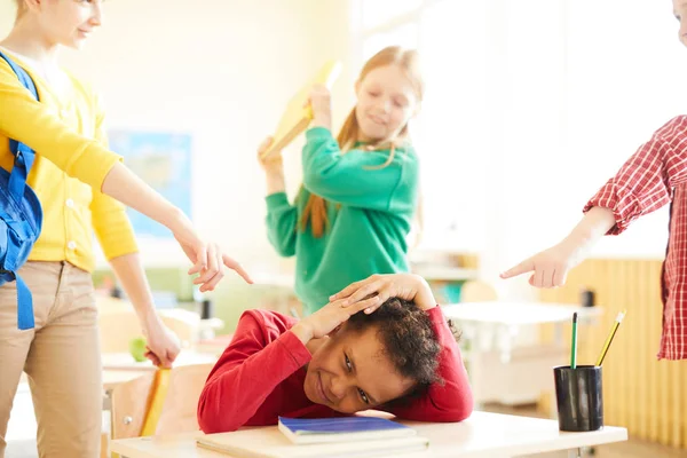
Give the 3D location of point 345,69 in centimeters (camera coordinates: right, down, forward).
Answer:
(2, -153, 823)

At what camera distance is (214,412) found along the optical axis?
1437mm

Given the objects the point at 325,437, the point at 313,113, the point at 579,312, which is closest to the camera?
the point at 325,437

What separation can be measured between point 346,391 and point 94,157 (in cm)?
58

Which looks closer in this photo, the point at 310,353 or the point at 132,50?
the point at 310,353

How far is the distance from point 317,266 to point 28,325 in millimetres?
892

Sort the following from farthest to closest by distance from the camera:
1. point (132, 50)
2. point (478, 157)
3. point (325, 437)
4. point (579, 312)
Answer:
point (132, 50), point (478, 157), point (579, 312), point (325, 437)

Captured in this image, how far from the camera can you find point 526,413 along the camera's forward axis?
5754 mm

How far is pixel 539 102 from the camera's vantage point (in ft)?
19.5

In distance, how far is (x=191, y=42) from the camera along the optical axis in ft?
26.7

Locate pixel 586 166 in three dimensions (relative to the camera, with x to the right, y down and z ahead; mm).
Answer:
(1551, -398, 5480)

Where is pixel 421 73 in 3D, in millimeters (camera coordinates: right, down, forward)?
(203, -401, 2221)

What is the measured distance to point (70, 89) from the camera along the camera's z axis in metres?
1.71

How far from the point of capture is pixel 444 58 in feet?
22.7

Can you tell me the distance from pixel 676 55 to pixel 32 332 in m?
4.13

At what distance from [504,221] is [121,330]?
3466 mm

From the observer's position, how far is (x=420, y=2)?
23.7 ft

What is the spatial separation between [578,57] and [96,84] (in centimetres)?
427

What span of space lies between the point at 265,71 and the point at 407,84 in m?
6.50

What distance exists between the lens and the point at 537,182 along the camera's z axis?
234 inches

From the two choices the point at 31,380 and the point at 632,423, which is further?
the point at 632,423

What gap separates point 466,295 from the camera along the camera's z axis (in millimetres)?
5328

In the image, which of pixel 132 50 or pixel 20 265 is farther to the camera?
pixel 132 50
